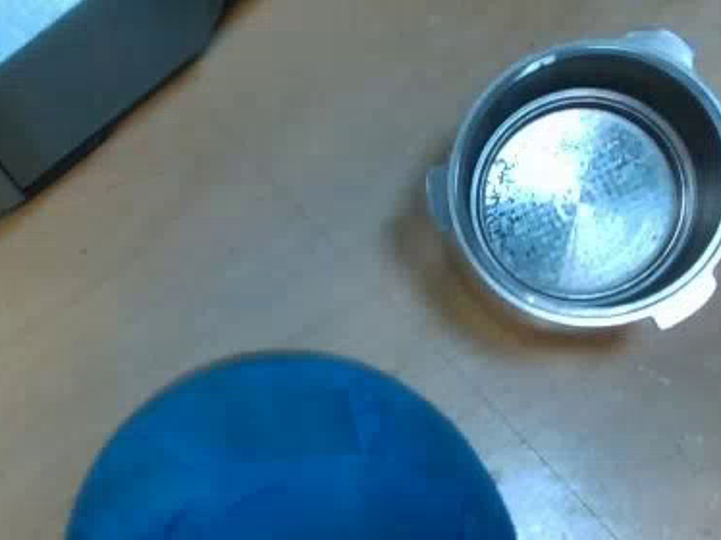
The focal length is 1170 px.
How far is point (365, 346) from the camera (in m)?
0.280
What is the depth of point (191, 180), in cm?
28.8
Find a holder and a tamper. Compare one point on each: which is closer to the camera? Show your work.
Holder: pixel (588, 178), depth: about 26.1 cm
Tamper: pixel (280, 467), depth: about 11.4 cm
Compare the depths: 11.4 < 26.1
Closer: tamper
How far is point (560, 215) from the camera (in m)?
0.262
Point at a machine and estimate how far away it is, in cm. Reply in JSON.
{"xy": [49, 43], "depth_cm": 24.3}
